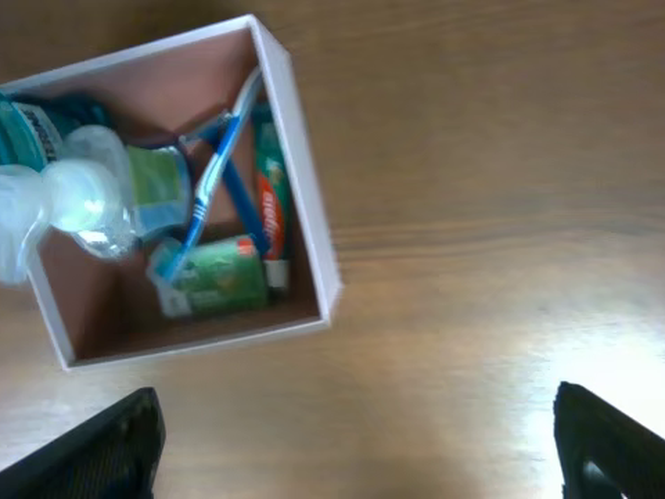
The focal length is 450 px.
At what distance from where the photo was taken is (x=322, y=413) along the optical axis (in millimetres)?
402

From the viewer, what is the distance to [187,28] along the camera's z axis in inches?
13.91

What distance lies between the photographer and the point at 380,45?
0.339 m

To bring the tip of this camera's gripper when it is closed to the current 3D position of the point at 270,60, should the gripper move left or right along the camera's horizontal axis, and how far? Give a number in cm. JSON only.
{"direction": "left", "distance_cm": 4.0}

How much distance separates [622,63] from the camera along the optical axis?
319 mm

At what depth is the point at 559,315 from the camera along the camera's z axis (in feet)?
1.178

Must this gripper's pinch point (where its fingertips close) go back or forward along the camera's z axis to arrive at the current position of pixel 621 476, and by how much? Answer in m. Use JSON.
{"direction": "back", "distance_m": 0.024}

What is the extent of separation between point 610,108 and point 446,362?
23.5cm

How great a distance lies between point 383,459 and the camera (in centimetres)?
40.3

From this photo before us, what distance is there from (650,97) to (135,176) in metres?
0.365

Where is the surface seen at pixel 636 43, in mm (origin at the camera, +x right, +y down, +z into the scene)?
(221, -149, 315)

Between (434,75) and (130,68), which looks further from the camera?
(434,75)

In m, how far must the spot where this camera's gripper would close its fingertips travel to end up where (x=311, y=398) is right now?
0.322

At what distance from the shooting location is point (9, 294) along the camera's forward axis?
0.419m

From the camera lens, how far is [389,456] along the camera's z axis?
40.2 cm

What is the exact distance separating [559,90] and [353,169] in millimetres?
164

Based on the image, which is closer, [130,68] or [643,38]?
[130,68]

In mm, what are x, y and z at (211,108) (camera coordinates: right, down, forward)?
(-96, -112, 359)

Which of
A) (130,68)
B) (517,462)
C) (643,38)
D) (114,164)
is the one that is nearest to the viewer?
(114,164)

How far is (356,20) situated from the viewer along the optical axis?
1.107 ft

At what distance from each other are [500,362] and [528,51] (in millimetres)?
246

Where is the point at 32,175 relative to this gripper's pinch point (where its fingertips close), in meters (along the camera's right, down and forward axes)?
(-0.151, -0.071, 0.130)

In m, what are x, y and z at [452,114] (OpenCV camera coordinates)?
(0.092, -0.104, 0.341)

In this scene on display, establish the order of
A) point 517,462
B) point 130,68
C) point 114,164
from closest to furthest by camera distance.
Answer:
point 114,164 < point 130,68 < point 517,462

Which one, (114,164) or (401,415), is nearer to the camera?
(114,164)

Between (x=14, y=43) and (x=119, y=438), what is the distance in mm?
421

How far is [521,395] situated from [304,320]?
0.208 meters
